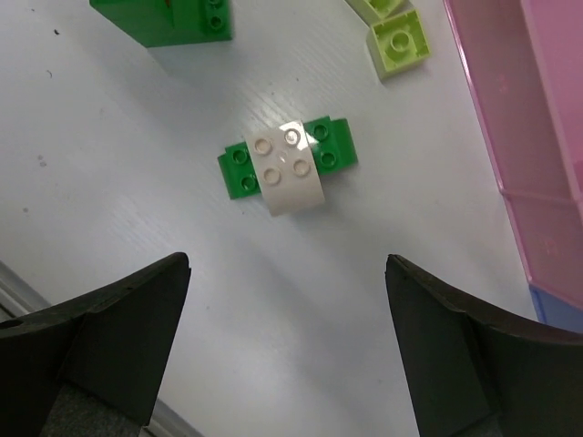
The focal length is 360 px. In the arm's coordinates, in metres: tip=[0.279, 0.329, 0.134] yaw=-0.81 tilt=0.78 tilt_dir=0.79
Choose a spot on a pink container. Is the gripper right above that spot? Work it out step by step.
Pink container: at (521, 47)
Spot straight below the gripper: (296, 226)
Error right in the picture ≈ 0.123 m
Error up in the picture ≈ 0.106 m
Picture right, in the arm's axes = (cos(yaw), sin(yaw)) = (cos(-0.81), sin(-0.81)) = (0.689, -0.724)
Picture up, in the arm's axes = (-sin(yaw), cos(yaw)) = (0.724, 0.689)
Move = error right × picture right + error up × picture up = 0.123 × (0.689, -0.724) + 0.106 × (0.724, 0.689) = (0.161, -0.016) m
Goal = tip + move = (0.279, 0.329) + (0.161, -0.016) = (0.440, 0.313) m
Distance to move = √(0.161² + (-0.016)²) = 0.162 m
Lined up (within 0.02 m)? 0.162 ≥ 0.02, so no
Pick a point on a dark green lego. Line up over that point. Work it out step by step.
Dark green lego: at (332, 145)
Spot straight below the gripper: (296, 226)
Error right in the picture ≈ 0.023 m
Error up in the picture ≈ 0.054 m
Picture right, in the arm's axes = (cos(yaw), sin(yaw)) = (cos(-0.81), sin(-0.81)) = (0.689, -0.724)
Picture up, in the arm's axes = (-sin(yaw), cos(yaw)) = (0.724, 0.689)
Move = error right × picture right + error up × picture up = 0.023 × (0.689, -0.724) + 0.054 × (0.724, 0.689) = (0.055, 0.021) m
Goal = tip + move = (0.279, 0.329) + (0.055, 0.021) = (0.334, 0.350) m
Distance to move = √(0.055² + 0.021²) = 0.059 m
Already lined up (within 0.02 m)? 0.059 ≥ 0.02, so no
